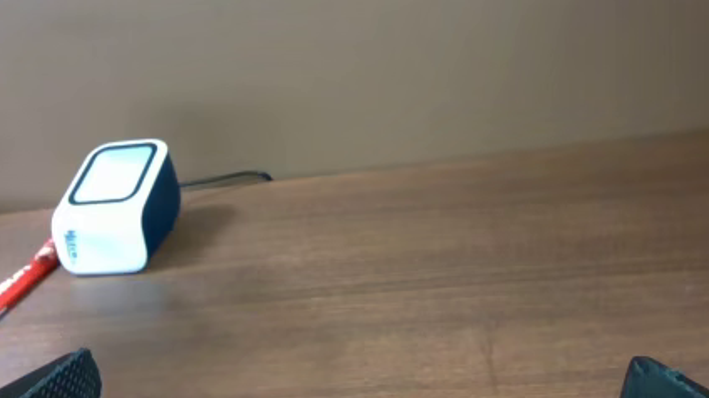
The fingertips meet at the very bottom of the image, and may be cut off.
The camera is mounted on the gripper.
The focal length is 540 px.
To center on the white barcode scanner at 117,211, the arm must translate left.
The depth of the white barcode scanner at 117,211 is 48.0 centimetres.
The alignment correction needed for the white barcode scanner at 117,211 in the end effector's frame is 21.7 centimetres to the left and 15.2 centimetres down.
